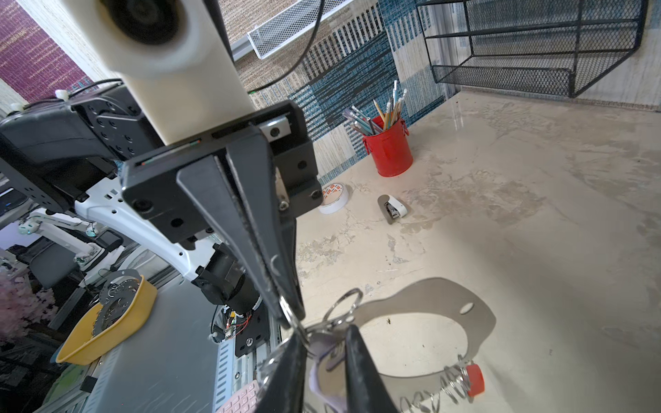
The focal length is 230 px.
1. What distance is the red plastic-headed key located at <473, 378> from the camera at? Tell me briefly.
25.7 centimeters, roughly.
2. How far does the camera sit from the point at <397, 319>? Tell me briefly.
34.4 centimeters from the camera.
3. Assess if the point at <139, 238> is at a larger distance from the camera than the point at <58, 140>. True or false?
True.
4. Nearer to camera: the point at <561, 387>, or the point at <527, 175>? Answer in a sentence.
It looks like the point at <561, 387> is nearer.
5. Depth reading at the point at <150, 219>? Tell me briefly.
Roughly 13.2 centimeters.
6. What's the camera depth reading for the point at <501, 299>? Answer in a sentence.
I'd say 29.8 centimeters.
